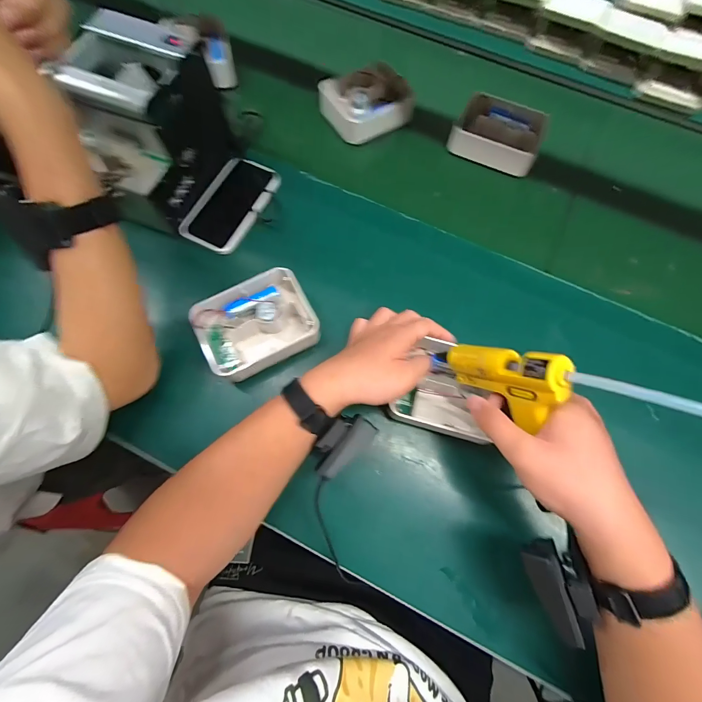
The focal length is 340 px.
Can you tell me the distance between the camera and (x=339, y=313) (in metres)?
0.554

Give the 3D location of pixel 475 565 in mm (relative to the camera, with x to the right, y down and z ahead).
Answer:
(131, 226, 354)

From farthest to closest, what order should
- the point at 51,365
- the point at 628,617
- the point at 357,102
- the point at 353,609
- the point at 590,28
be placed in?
the point at 590,28, the point at 357,102, the point at 353,609, the point at 51,365, the point at 628,617

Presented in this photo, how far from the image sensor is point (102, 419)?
1.093 ft

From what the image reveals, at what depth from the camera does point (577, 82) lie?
1.995 ft

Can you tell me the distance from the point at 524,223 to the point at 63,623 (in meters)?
0.684

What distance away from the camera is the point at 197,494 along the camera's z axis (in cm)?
32.0

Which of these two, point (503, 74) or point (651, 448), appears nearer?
point (651, 448)

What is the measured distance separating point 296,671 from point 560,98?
929 mm

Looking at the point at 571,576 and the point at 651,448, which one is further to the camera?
the point at 651,448

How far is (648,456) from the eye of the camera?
0.468 meters

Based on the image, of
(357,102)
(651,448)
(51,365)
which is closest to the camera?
(51,365)

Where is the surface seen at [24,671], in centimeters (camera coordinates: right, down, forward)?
(-20.1, 19.8, 20.5)

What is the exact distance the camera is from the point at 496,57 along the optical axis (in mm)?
643

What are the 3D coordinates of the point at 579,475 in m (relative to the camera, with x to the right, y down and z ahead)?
(0.170, 0.092, 0.250)

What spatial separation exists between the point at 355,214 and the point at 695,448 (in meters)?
0.540

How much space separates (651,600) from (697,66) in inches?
30.71

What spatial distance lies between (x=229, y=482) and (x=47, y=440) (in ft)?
0.525

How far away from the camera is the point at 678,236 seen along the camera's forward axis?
0.523 metres

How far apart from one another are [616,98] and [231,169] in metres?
0.673

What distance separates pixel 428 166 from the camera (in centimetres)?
56.6

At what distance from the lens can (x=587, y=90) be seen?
60.4cm
